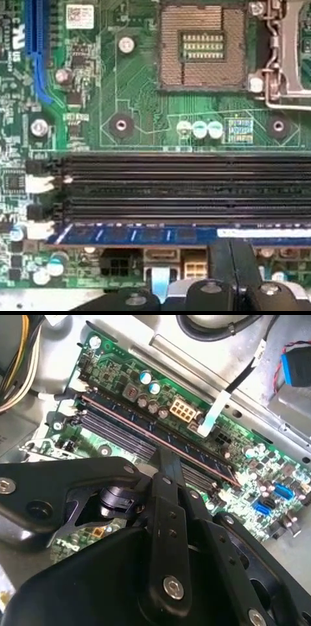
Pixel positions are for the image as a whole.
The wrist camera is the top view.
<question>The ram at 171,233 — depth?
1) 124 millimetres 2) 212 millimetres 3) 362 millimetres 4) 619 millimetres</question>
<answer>2</answer>
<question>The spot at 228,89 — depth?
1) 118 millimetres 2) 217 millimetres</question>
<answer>2</answer>
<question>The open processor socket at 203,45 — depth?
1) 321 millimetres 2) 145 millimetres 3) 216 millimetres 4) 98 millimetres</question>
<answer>3</answer>
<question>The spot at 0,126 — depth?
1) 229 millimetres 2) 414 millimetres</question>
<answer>1</answer>
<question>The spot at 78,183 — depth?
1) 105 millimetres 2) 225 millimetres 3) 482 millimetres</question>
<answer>2</answer>
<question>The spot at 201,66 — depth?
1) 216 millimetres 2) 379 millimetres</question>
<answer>1</answer>
